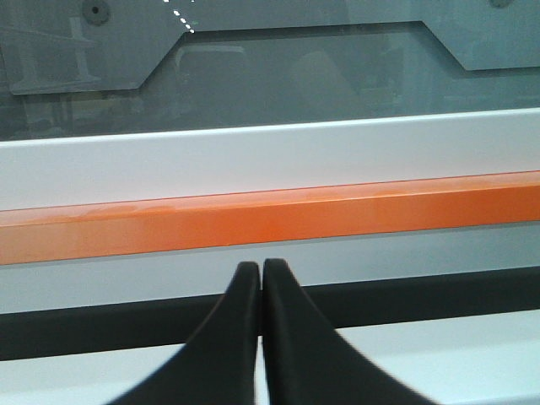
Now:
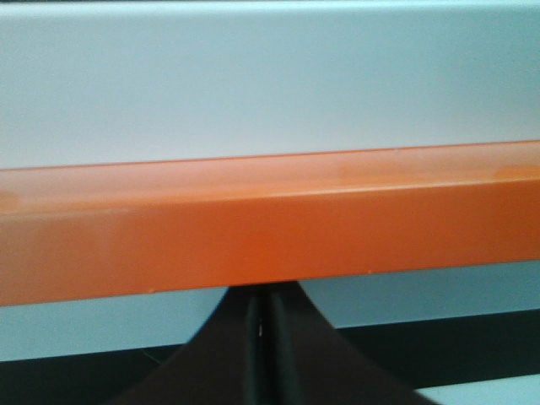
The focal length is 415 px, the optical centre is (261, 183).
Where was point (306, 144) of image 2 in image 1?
[300, 176]
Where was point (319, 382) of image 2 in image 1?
on the gripper
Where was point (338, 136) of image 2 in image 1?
[315, 172]
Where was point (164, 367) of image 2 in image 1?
on the gripper
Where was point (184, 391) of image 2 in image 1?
on the gripper
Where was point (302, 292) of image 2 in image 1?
on the gripper
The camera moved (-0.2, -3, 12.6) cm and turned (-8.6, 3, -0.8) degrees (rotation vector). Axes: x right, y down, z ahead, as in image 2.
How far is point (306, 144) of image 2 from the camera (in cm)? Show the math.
Match in image 1: (300, 176)
Lens distortion: small
Corrected for the turn = (300, 176) rotated by (8.6, -3, 0.8) degrees = (279, 114)
Shift in y = 114 − 144 = -30 px
Pixels from centre = 114 − 183 = -69 px
Depth = (focal length × move down − pixels from centre × move ahead) / shift = (415 × (-3) − (-69) × 12.6) / (-30) = (-1245 − (-869.4)) / (-30) = -375.6 / (-30) = 12.5 cm
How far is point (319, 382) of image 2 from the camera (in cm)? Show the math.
Match in image 1: it moves with the camera, so can't triangulate
Depth ≈ 6.3 cm
